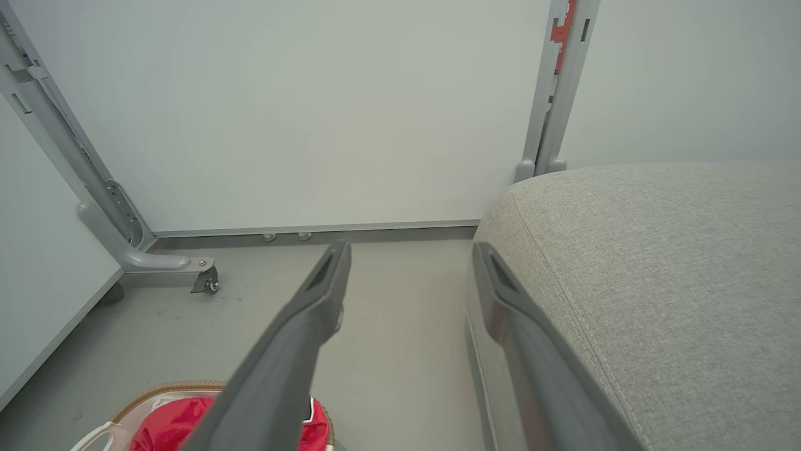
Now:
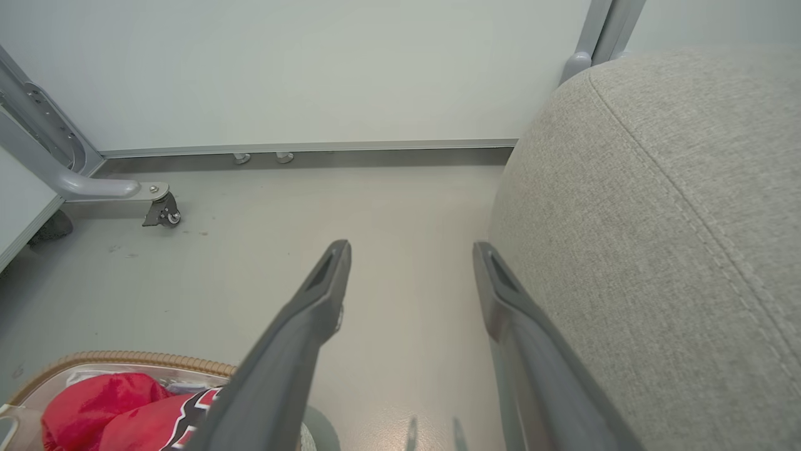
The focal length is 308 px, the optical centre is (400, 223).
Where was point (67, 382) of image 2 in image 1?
[154, 406]
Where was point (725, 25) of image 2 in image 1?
[627, 136]
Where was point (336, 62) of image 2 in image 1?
[351, 168]
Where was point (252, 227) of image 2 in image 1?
[278, 293]
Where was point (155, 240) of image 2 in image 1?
[197, 305]
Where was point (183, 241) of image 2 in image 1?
[220, 305]
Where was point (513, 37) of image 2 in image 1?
[476, 151]
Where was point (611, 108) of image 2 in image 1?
[519, 211]
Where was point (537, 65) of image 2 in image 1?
[496, 168]
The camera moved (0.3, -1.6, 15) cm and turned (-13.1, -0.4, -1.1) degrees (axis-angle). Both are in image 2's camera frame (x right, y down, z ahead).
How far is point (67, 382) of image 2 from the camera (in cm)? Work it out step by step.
Match in image 1: (154, 406)
Lens distortion: too large to triangulate
Depth ≈ 28.2 cm
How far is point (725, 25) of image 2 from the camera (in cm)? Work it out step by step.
Match in image 1: (627, 136)
Lens distortion: too large to triangulate
Depth ≈ 42.8 cm
